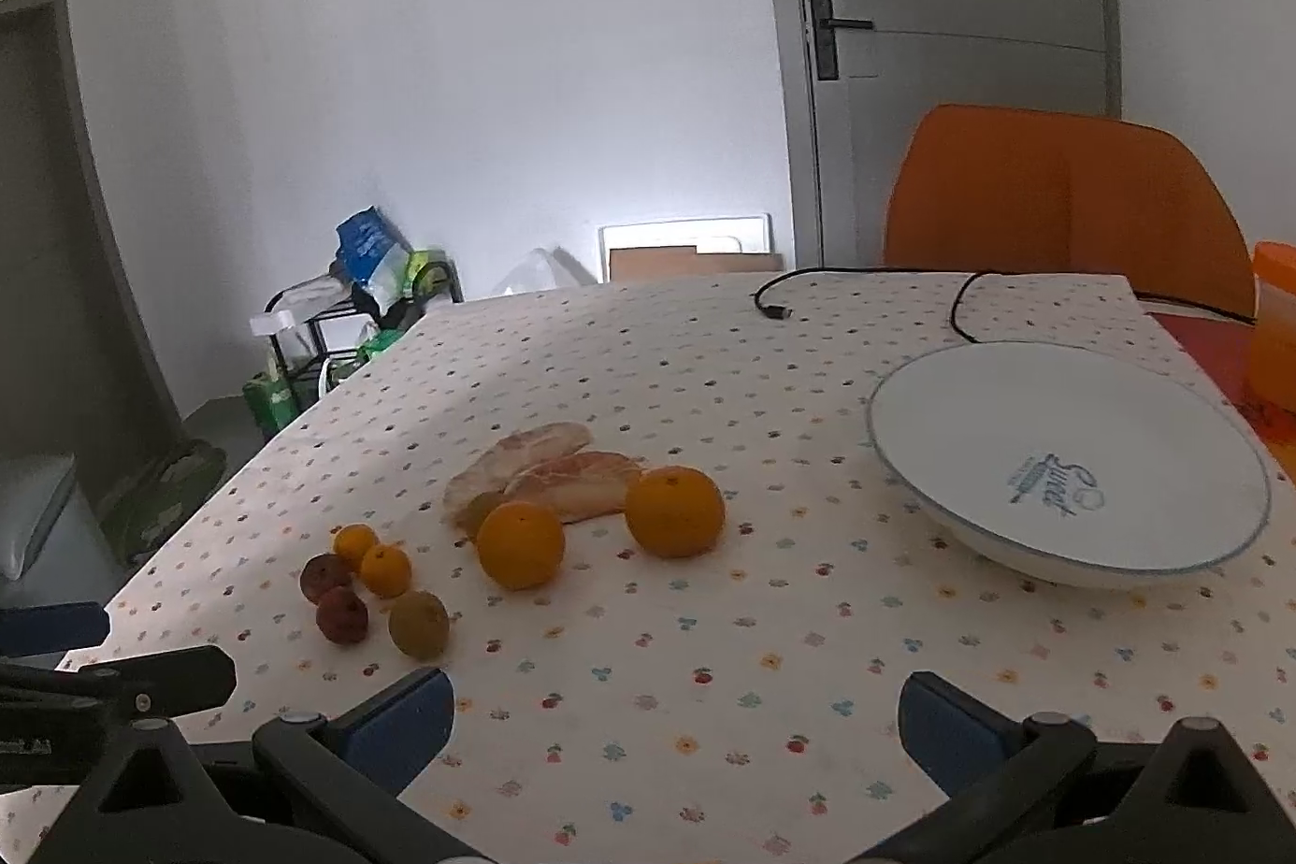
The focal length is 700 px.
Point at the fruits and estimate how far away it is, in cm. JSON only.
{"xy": [521, 545], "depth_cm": 29.2}
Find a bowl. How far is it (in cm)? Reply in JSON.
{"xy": [1072, 527], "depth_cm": 28.6}
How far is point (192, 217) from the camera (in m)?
1.950
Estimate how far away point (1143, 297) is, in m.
0.540
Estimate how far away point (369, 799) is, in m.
0.067
